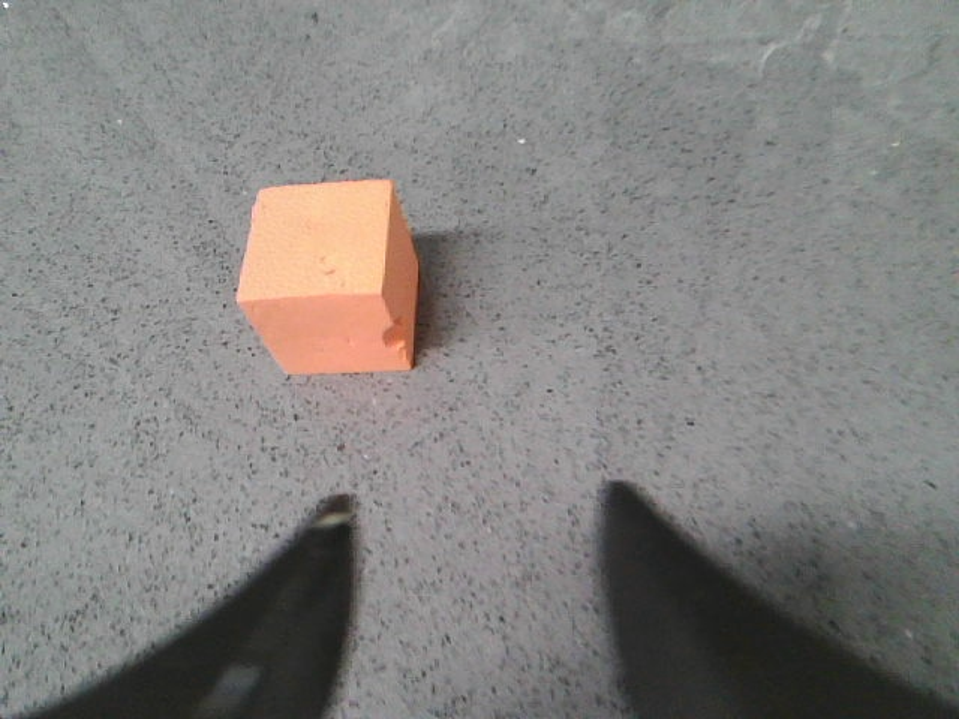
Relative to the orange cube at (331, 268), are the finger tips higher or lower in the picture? In the picture, the finger tips appear lower than the orange cube at (331, 268).
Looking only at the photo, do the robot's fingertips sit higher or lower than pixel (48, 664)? The robot's fingertips are higher in the photo.
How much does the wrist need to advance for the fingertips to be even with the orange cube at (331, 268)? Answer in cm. 18.5 centimeters in the pointing direction.
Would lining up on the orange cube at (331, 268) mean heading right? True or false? false
